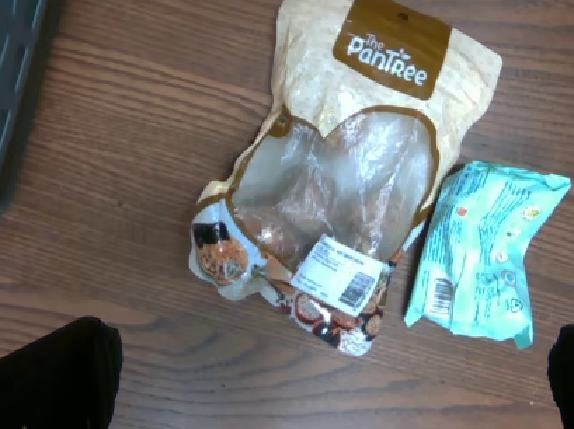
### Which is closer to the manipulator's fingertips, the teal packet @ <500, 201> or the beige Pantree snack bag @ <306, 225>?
The beige Pantree snack bag

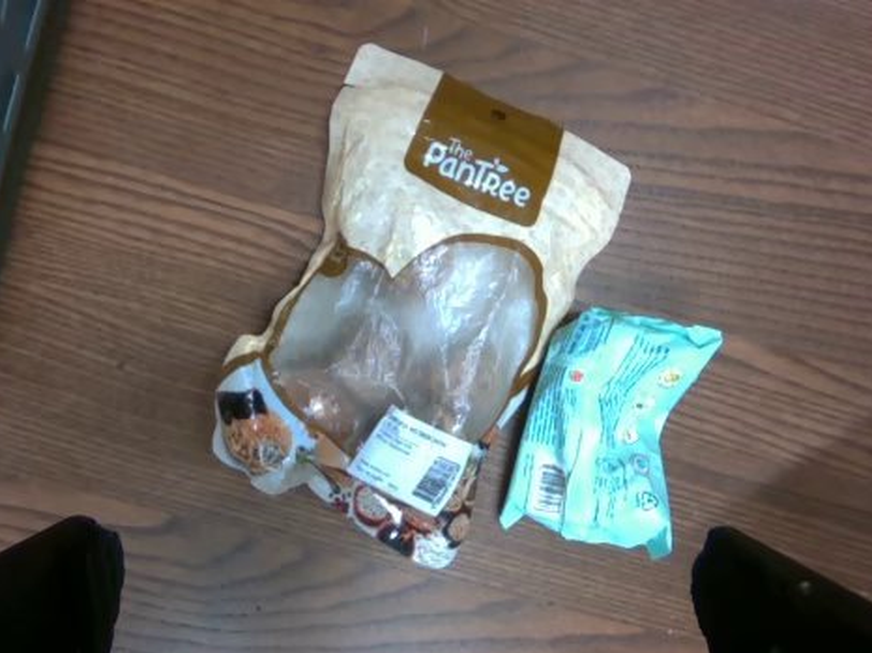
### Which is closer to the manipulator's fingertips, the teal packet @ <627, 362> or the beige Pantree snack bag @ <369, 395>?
The beige Pantree snack bag

